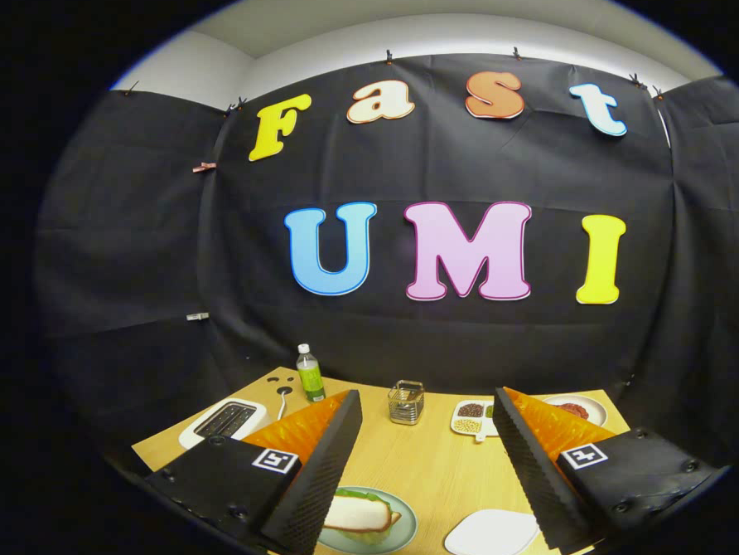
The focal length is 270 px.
Query: From the viewpoint of this shot, is the point at (523,309) under 160 cm away? Return a boolean.
Result: true
Query: How far back from the lens is the point at (443,266) (centimetres)?
Result: 75.3
Query: Give me the range from the camera to the point at (297,435). Answer in centimetres.
Result: 9.7
Query: Which has the larger distance to the camera, the point at (432,226) or the point at (464,466)?
Result: point at (432,226)
Query: Of the two, the point at (253,416) and the point at (642,343), which one is farther back?
Result: point at (642,343)
Query: Between the point at (253,416) and the point at (642,343), how far is it (centimetres)?
Result: 114.1
